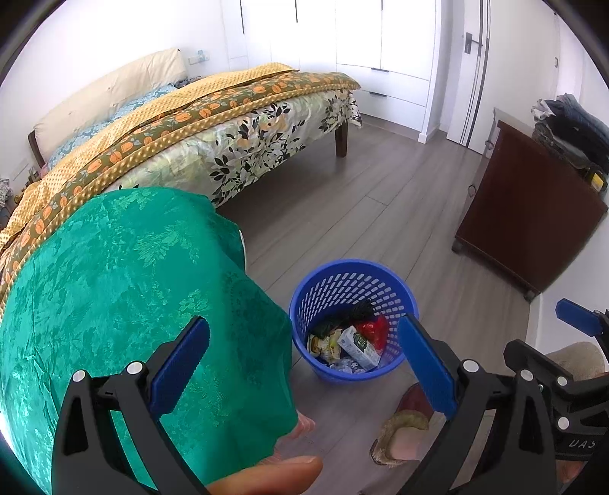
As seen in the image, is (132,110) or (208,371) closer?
(208,371)

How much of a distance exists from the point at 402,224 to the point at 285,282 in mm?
555

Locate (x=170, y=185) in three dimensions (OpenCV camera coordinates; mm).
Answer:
(-374, -197, 557)

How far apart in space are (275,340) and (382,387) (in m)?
0.43

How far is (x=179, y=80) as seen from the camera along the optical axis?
5.284ft

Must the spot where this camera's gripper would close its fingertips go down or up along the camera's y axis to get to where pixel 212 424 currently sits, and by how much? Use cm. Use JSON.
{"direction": "down", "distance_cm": 9.8}

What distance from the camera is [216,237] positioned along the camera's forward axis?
0.28 meters

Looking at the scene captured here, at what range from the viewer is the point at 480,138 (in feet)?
4.36

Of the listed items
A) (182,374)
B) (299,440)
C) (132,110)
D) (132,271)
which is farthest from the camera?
(132,110)

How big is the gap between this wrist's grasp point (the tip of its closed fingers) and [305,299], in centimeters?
37.4

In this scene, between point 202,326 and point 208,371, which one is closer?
point 202,326

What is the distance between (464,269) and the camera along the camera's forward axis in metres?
0.77

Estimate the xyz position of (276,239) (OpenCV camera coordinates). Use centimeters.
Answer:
(-10.5, -6.3, 90.2)

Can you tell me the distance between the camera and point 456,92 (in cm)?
126.5

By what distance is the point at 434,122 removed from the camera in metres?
1.46

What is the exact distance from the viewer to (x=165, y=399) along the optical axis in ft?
0.20

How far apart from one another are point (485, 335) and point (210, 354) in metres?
0.85

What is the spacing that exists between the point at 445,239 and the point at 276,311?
85.0 centimetres

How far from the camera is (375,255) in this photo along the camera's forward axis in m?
0.83

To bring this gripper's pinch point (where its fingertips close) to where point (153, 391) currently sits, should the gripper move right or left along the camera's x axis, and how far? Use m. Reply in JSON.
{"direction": "left", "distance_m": 0.050}

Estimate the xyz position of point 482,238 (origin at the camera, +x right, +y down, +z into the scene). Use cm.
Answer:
(67.8, -6.6, 69.4)

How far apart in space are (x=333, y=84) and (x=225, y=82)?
0.55 metres

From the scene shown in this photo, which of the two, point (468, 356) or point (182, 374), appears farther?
point (468, 356)

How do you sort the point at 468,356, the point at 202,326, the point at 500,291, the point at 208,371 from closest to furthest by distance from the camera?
the point at 202,326 < the point at 208,371 < the point at 468,356 < the point at 500,291

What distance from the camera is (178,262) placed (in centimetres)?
24.3

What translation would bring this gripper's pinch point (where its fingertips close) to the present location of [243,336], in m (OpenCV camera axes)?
(-0.060, 0.047, 0.090)

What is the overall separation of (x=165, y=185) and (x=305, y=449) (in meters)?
0.81
